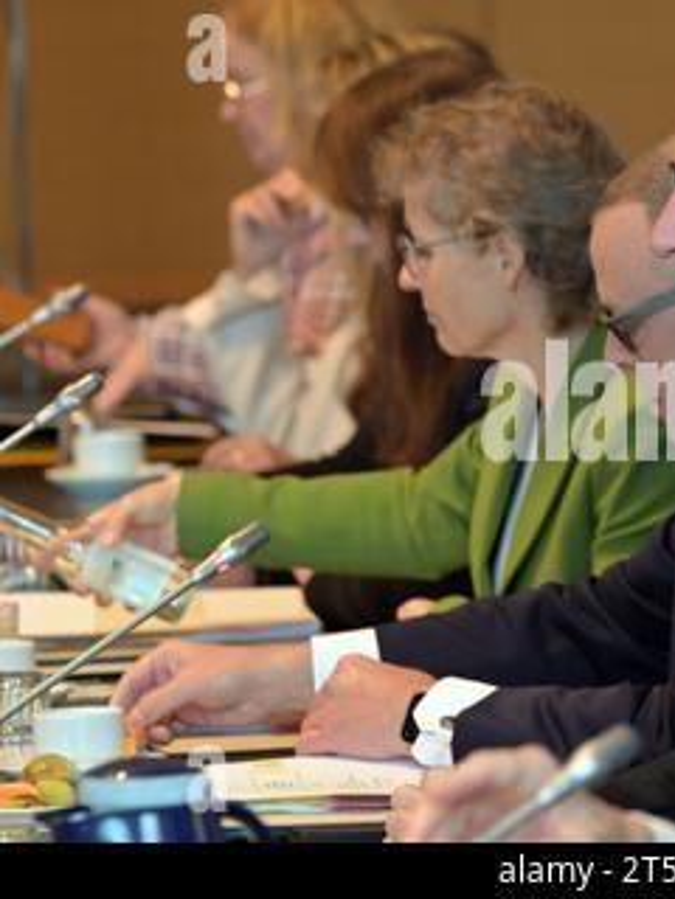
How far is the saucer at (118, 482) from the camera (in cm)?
901.2
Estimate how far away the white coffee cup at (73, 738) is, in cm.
482.5
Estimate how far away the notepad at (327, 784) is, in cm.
483.5
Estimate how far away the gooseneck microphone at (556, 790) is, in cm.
287.7
